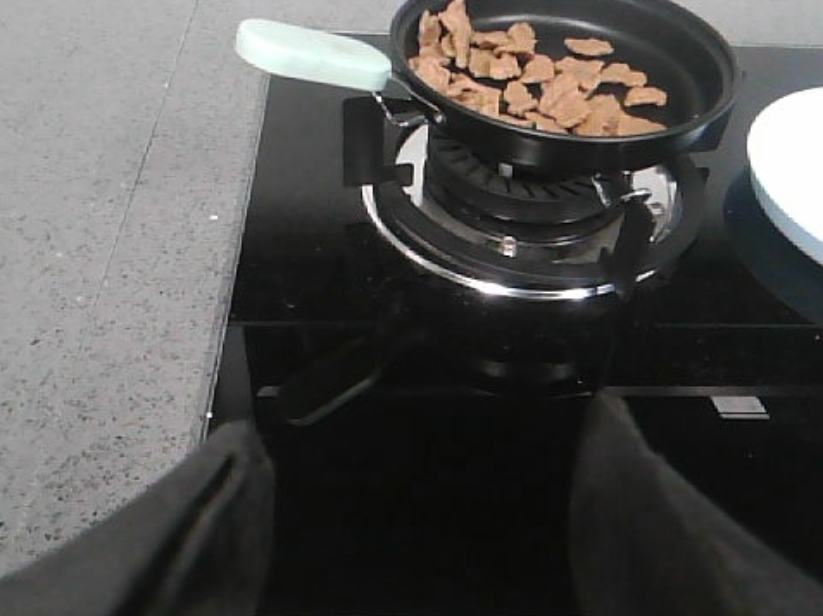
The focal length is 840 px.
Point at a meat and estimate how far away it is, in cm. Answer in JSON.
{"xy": [589, 47], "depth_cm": 44.7}
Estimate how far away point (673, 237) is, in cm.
42.7
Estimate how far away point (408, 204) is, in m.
0.42
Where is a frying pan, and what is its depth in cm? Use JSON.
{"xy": [654, 35], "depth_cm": 44.5}
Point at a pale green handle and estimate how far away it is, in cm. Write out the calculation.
Pixel: (283, 49)
Opposite edges: (237, 39), (390, 73)
Apparent span = sqrt((390 - 237)^2 + (73 - 39)^2) = 157 px
Actual span ≈ 6.2 cm
Distance = focal length * actual span / apparent span = 840 * 6.2 / 157 = 33.2 cm
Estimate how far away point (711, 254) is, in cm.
43.3
